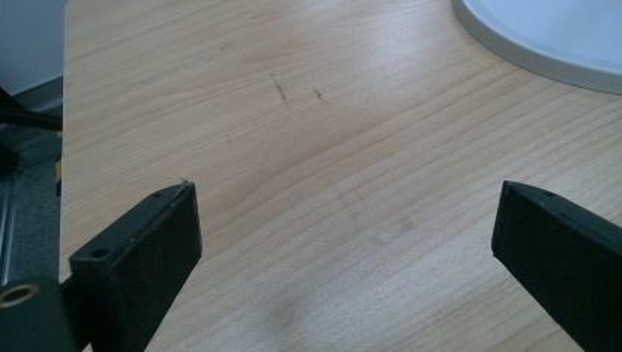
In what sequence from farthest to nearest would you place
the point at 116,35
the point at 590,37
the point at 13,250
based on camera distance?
the point at 13,250, the point at 116,35, the point at 590,37

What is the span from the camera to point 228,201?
0.586ft

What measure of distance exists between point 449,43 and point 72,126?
27.5 centimetres

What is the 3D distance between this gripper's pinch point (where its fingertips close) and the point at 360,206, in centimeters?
5.5

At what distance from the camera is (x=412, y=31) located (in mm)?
229

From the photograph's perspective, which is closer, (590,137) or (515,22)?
(590,137)

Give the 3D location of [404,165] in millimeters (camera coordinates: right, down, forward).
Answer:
(51, -6, 174)

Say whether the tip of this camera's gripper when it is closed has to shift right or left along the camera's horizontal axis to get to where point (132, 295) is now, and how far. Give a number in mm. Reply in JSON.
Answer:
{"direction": "left", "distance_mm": 47}

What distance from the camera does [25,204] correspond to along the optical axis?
106.8 cm

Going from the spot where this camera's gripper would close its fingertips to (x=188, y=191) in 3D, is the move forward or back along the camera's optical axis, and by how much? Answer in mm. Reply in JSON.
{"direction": "back", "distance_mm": 24}

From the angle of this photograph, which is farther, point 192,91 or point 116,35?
point 116,35

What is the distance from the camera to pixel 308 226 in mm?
164

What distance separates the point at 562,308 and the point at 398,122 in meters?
0.131

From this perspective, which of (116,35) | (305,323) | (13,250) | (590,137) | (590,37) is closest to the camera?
(305,323)

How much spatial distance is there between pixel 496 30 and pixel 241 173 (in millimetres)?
183

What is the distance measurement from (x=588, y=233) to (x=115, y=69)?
0.311 meters

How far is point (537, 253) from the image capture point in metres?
0.080

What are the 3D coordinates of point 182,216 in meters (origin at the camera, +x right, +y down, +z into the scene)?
(-0.034, 0.011, 0.085)

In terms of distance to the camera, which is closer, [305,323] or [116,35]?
[305,323]

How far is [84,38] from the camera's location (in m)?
0.296

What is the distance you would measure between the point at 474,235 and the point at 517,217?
0.068m

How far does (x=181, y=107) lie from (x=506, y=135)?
0.207 meters

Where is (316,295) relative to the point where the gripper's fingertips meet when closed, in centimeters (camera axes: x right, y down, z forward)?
(-0.7, 4.7, 3.2)

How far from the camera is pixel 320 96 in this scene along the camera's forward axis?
8.24 inches

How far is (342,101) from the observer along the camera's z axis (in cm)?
20.4

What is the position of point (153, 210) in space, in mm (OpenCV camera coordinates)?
(-39, 8, 78)

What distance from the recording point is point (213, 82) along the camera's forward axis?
0.232m
